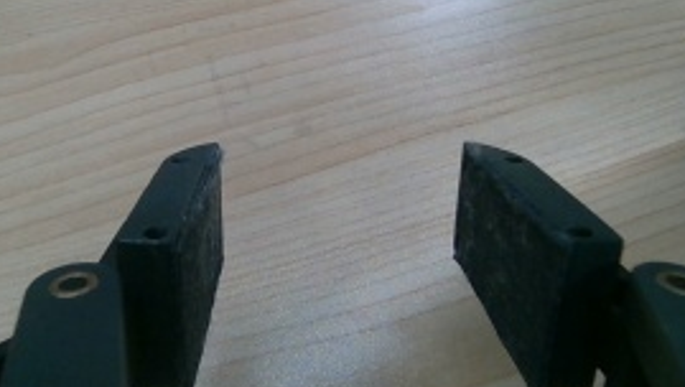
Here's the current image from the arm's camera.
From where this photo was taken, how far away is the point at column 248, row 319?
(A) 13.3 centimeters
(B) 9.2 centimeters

A

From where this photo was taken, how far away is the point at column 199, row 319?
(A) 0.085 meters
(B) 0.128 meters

A

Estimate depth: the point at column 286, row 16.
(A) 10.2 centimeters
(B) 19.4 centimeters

B

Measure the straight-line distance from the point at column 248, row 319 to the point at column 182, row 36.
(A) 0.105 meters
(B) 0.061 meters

A

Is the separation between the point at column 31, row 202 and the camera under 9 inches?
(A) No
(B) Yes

B

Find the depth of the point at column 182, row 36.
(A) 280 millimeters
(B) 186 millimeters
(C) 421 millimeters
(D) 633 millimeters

B

